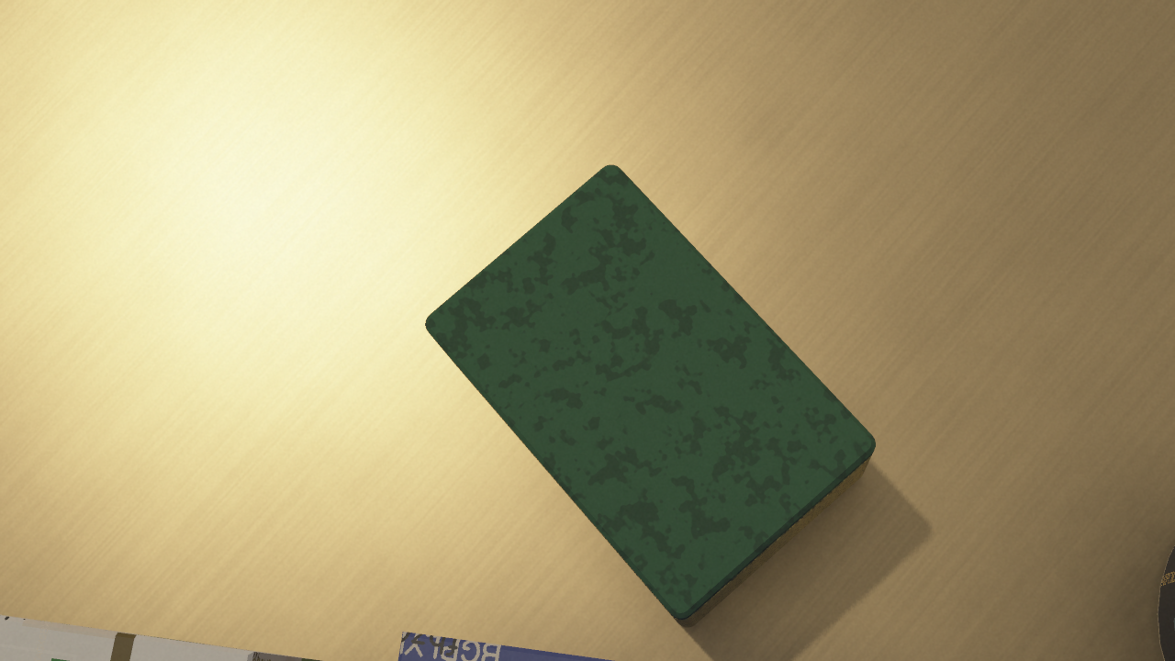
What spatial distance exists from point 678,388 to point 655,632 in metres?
0.063

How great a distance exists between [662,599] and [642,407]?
0.042 meters

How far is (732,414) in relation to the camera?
1.062 ft

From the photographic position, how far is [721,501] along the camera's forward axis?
319 millimetres

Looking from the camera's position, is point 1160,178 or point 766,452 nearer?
point 766,452

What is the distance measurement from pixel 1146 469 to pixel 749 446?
9.9cm

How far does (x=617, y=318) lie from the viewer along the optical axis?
33.2 centimetres

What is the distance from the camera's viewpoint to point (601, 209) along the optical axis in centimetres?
33.9

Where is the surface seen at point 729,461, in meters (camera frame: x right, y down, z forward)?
(0.030, 0.028, 0.321)

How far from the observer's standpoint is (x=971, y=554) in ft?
1.138

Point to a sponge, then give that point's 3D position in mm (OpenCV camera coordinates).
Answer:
(652, 394), at (14, 14, 327)

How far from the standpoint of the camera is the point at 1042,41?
1.234 ft

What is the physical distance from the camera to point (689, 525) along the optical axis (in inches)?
12.55

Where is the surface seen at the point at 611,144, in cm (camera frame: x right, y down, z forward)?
(0.6, -4.7, 38.2)

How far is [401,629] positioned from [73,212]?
14.1 centimetres

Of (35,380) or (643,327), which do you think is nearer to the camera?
(643,327)

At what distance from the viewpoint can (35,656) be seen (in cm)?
29.9
